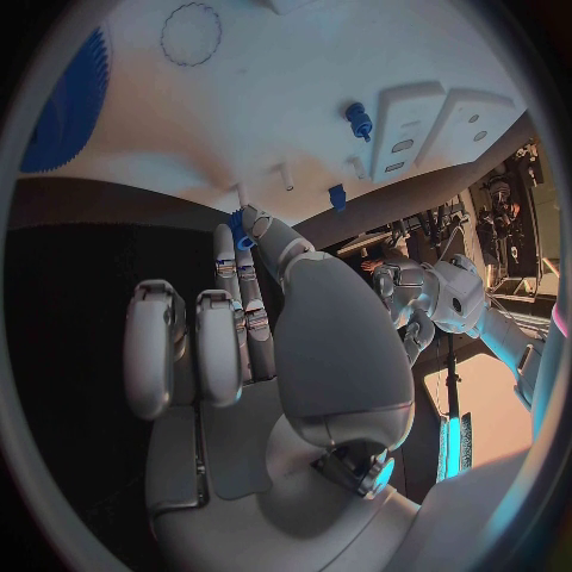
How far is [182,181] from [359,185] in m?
0.204

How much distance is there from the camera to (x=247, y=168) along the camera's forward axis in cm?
11.2

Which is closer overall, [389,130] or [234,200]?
[389,130]

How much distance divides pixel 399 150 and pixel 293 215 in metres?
0.157

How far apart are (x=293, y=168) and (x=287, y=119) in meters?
0.051

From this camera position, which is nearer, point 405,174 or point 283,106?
point 283,106

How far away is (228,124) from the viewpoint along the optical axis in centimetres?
7.1

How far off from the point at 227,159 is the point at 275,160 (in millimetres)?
39

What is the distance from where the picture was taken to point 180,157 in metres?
0.077

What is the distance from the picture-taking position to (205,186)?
113 millimetres

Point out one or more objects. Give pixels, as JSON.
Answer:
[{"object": "large toothed blue gear", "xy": [67, 106]}]

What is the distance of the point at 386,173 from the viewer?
150 millimetres

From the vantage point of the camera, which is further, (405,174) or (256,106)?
(405,174)

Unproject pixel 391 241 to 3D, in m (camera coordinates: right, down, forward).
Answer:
(1.070, -0.349, 1.330)

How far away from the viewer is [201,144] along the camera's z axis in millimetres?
76

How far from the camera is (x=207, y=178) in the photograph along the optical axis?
106mm

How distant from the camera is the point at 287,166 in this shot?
0.402 ft

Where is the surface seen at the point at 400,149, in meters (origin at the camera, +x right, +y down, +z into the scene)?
(0.115, -0.105, 0.108)
